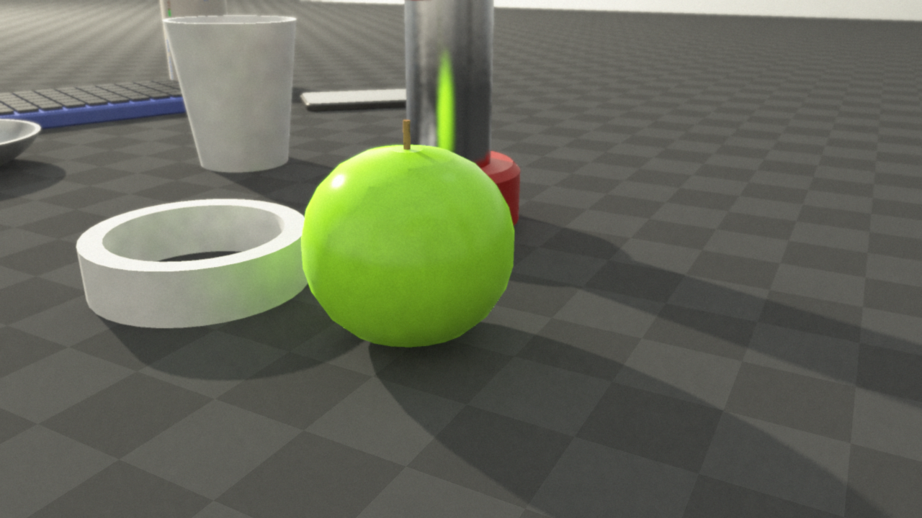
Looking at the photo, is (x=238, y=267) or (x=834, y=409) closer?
(x=834, y=409)

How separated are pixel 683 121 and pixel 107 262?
1.796ft

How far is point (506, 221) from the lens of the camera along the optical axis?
0.264m

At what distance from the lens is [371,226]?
24.1 cm

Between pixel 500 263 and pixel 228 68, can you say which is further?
pixel 228 68

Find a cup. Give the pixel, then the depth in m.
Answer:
(235,87), 0.487 m

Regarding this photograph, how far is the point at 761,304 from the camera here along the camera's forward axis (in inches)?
12.50

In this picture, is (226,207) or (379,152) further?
(226,207)

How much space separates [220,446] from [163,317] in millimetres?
90

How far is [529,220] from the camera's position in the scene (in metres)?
0.421

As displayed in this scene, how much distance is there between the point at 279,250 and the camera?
0.307 meters

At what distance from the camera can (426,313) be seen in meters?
0.248

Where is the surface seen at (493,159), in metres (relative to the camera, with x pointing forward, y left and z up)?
(0.409, -0.018, 0.054)

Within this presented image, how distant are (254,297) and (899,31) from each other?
1.918 metres

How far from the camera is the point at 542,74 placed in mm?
1001

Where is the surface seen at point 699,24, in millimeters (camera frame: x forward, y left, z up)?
(1920, -613, 602)

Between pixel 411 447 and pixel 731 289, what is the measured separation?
180 mm

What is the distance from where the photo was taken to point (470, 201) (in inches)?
9.82
